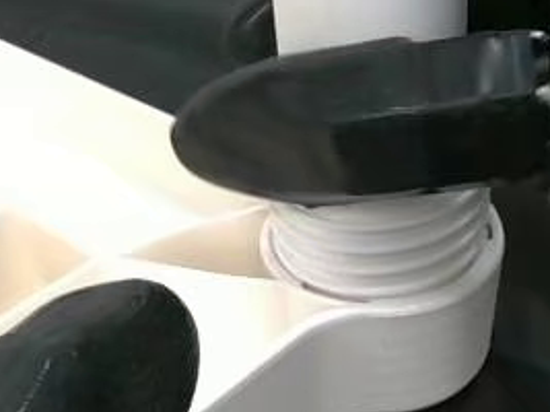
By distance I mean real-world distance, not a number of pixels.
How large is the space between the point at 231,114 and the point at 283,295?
0.233ft

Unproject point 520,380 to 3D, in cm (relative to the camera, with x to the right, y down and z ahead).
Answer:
(7.4, 5.3, 24.5)

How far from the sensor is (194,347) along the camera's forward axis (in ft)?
0.33

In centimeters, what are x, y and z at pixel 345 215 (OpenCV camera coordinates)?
(1.6, 0.2, 18.7)

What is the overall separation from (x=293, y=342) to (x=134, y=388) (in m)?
0.12

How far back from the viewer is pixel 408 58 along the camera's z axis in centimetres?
13.9

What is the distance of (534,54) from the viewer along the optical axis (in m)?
0.13

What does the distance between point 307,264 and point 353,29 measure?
0.222 feet

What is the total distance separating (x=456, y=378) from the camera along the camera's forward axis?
226 mm

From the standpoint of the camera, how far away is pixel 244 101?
0.15m

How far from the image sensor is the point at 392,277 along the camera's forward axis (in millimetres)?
198

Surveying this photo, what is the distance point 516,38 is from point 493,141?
0.056 ft

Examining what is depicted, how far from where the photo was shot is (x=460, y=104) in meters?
0.13

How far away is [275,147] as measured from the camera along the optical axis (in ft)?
0.49

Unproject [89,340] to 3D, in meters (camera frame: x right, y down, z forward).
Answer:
(-0.017, 0.013, 0.080)

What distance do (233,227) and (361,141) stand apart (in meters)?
0.10

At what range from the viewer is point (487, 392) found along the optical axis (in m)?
0.24
